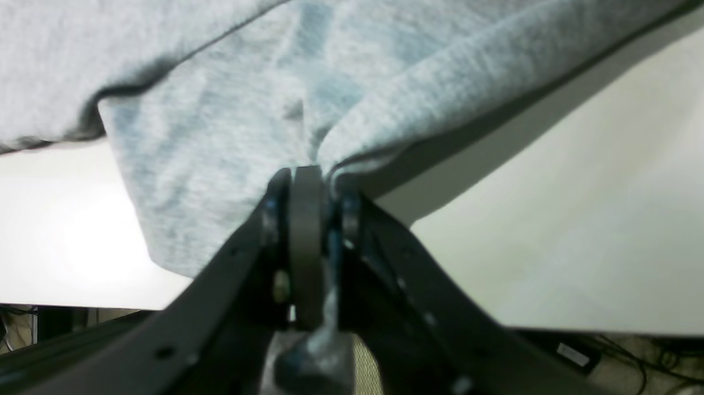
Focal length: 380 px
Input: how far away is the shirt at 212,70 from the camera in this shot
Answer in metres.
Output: Approximately 0.151 m.
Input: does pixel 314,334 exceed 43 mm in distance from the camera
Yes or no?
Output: yes
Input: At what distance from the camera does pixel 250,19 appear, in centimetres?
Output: Close to 14.9 cm.
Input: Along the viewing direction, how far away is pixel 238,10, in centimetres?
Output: Its depth is about 15.1 cm.
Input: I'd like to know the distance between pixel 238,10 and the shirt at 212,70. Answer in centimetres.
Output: About 2.5 cm.
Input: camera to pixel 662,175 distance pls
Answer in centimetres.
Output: Close to 11.7 cm.
